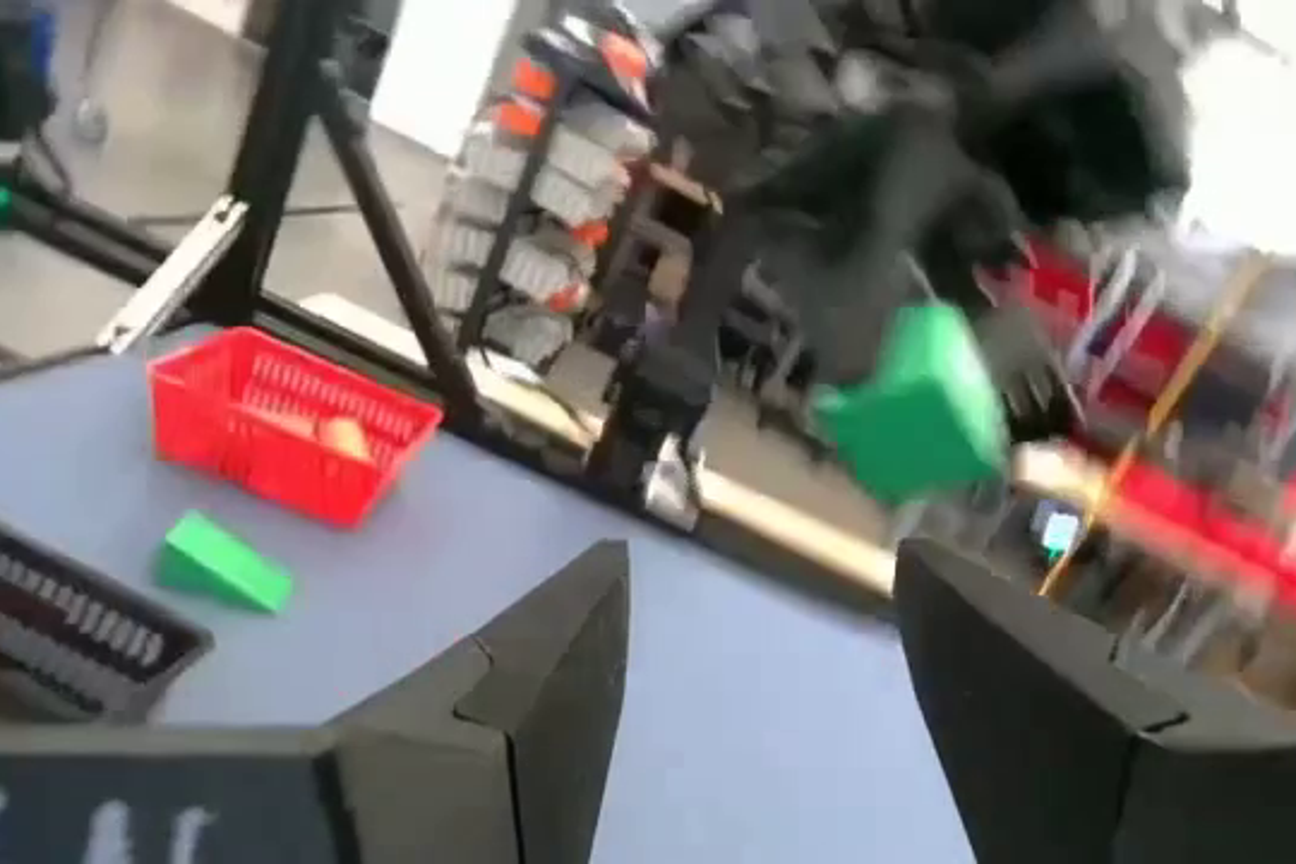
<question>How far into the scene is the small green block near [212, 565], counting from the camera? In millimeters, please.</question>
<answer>roughly 383 mm</answer>
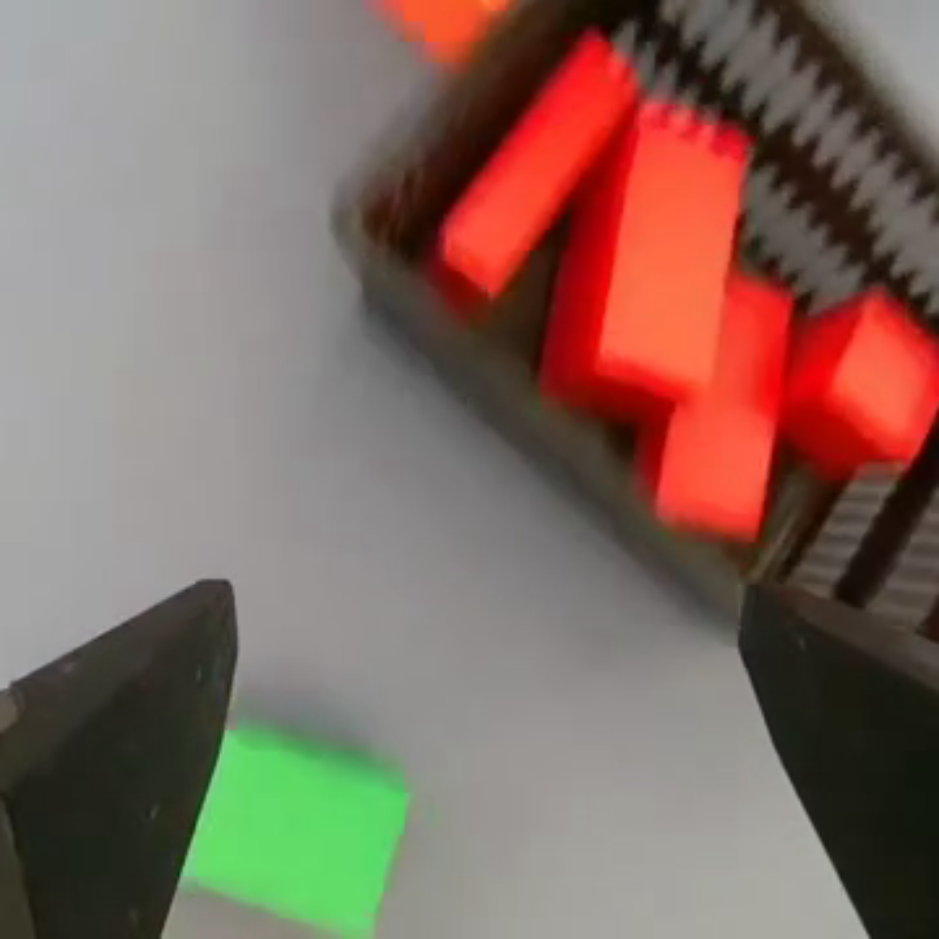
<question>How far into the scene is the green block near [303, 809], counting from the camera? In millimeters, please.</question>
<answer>roughly 168 mm</answer>
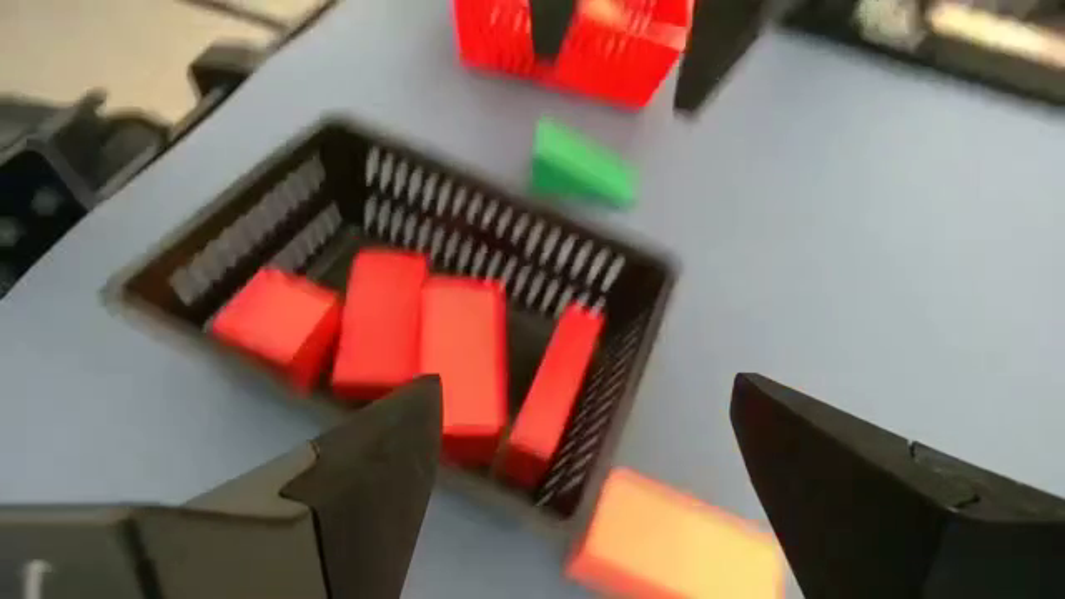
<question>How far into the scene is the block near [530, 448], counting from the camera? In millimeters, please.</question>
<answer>roughly 171 mm</answer>
